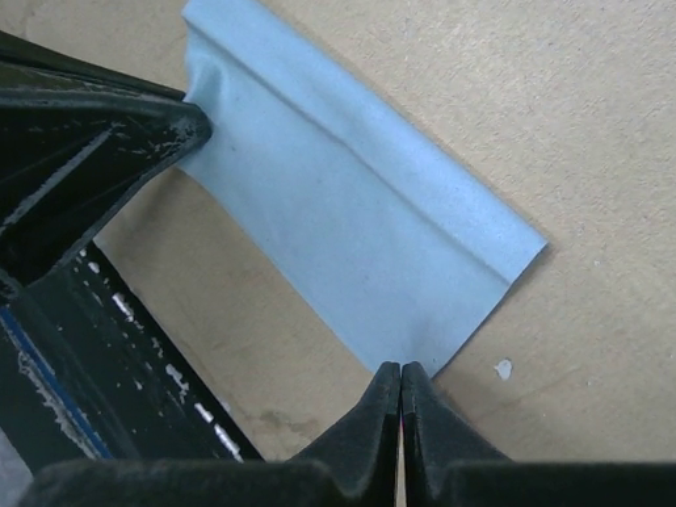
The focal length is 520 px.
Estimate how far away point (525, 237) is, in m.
0.145
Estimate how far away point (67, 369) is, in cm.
22.9
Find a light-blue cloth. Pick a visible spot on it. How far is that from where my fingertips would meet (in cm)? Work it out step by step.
Where the fingertips would meet: pixel (401, 373), depth ~ 15.0 cm
Light-blue cloth: pixel (398, 246), depth ~ 16.1 cm
Forward = object depth - fingertip depth = 16.1 - 15.0 = 1.1 cm
Right of the fingertips ~ -0.1 cm
Down from the fingertips ~ -3.8 cm
Total distance = sqrt(forward**2 + right**2 + down**2) = sqrt(1.1**2 + (-0.1)**2 + (-3.8)**2) = 4.0 cm
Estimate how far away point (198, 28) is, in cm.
17.7
